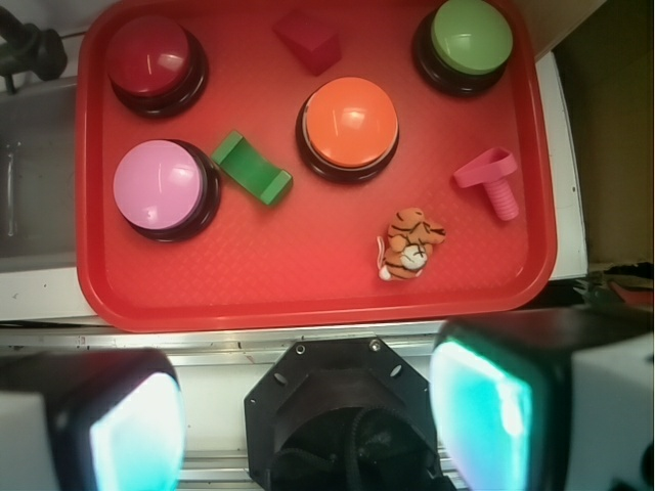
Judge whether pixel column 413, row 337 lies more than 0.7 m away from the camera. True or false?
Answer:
false
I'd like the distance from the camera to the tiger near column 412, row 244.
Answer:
roughly 0.262 m
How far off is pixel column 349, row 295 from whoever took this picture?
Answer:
roughly 0.291 m
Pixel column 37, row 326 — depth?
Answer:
roughly 0.292 m
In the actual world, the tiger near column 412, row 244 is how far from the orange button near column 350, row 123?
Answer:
roughly 0.106 m
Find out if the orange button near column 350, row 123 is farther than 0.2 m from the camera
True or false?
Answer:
true
